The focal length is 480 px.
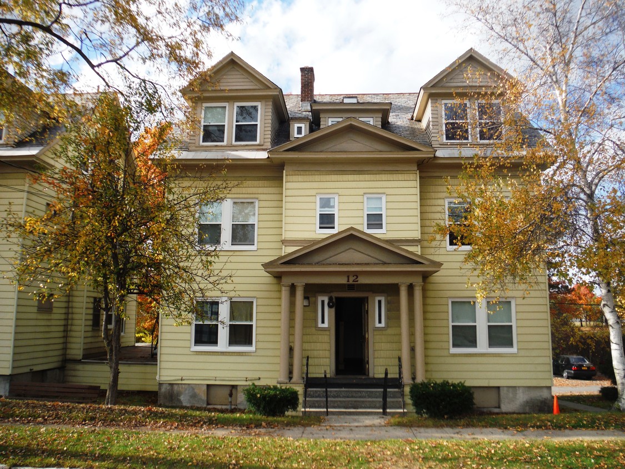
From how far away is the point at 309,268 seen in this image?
1463cm

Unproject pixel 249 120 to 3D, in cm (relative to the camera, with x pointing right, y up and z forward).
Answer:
(-223, 404, 1719)

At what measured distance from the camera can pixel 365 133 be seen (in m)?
16.2

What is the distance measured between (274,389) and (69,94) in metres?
8.89

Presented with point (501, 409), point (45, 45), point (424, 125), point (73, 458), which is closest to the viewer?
point (73, 458)

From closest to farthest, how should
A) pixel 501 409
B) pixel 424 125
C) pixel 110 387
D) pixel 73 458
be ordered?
pixel 73 458
pixel 110 387
pixel 501 409
pixel 424 125

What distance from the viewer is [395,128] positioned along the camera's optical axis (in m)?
18.5

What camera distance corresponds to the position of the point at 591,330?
95.5 ft

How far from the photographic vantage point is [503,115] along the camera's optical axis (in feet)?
45.0

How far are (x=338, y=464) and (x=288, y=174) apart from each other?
1001 cm

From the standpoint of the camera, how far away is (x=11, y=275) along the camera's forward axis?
51.5 feet

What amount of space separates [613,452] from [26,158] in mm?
17733

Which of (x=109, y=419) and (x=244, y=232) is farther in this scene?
(x=244, y=232)

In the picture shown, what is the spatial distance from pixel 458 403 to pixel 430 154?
7.70 m

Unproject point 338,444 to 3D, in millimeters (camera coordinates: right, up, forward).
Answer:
(523, -4208, 9664)

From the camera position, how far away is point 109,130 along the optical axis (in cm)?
1162

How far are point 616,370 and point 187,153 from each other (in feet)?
50.0

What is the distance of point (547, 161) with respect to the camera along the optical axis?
12.1 meters

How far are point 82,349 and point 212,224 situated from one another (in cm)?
735

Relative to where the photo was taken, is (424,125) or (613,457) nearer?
(613,457)

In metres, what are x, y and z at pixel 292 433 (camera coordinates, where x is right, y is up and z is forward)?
(-0.46, -4.52, 11.00)

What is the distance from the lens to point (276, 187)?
55.0 feet
